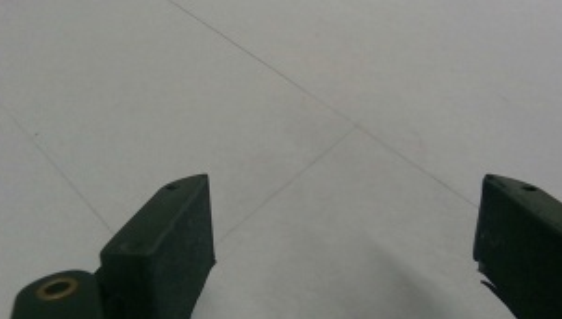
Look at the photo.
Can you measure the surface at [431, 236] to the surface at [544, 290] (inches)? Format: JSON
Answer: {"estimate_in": 2.4}
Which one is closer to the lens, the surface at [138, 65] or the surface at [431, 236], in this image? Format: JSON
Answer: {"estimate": "surface at [431, 236]"}
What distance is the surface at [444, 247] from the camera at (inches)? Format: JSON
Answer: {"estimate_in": 5.1}
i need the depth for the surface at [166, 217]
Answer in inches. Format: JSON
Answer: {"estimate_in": 3.0}
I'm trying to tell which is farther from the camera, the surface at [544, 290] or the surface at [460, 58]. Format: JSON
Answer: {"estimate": "surface at [460, 58]"}
